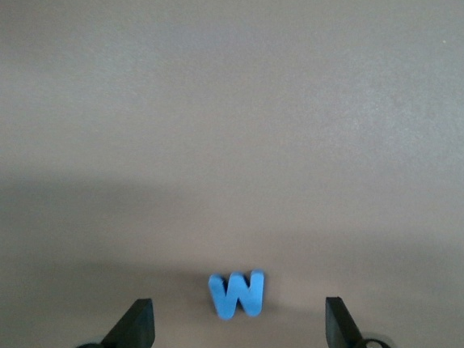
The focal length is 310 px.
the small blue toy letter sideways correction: left 0.004 m
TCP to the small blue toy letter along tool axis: 0.053 m
